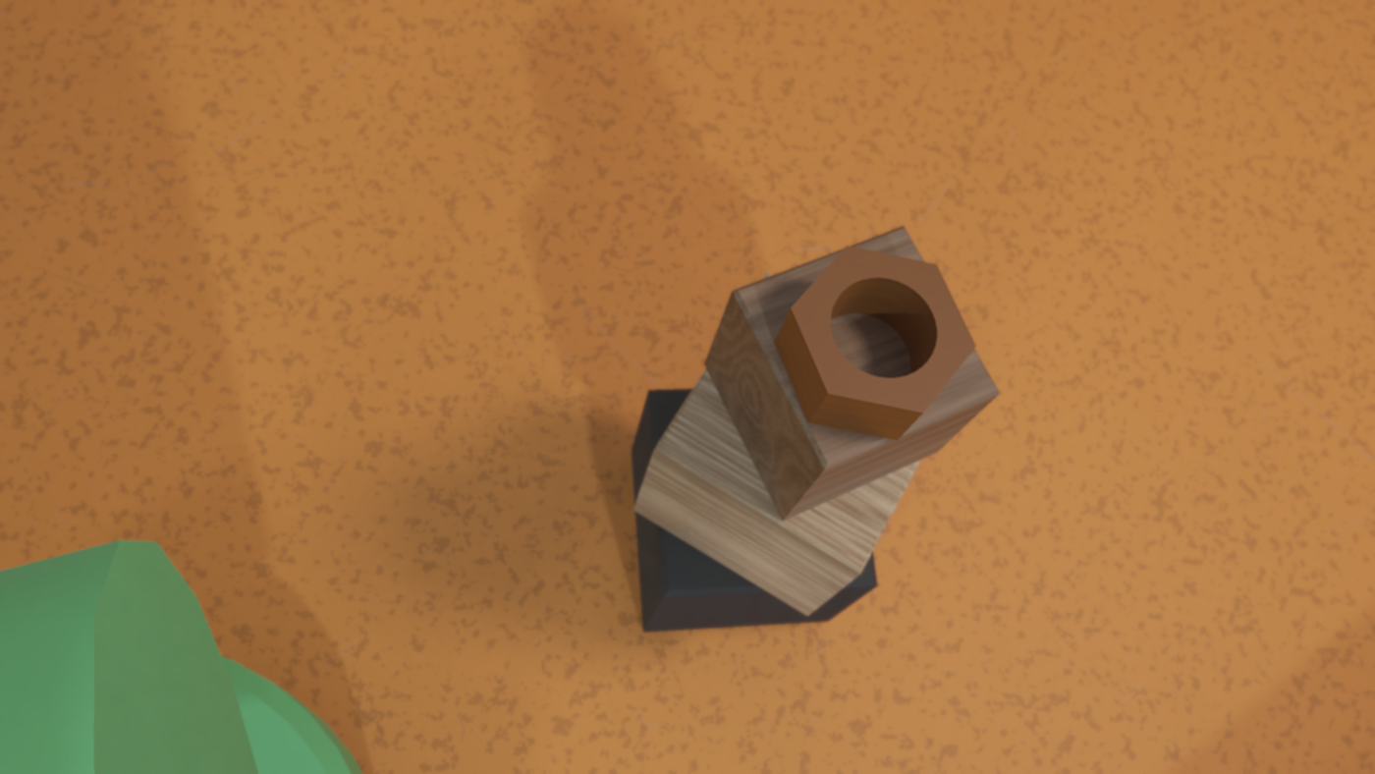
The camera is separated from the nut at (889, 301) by 19.2 cm.
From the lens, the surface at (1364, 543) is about 33.7 cm away.
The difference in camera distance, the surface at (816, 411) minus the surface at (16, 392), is -11.8 cm.
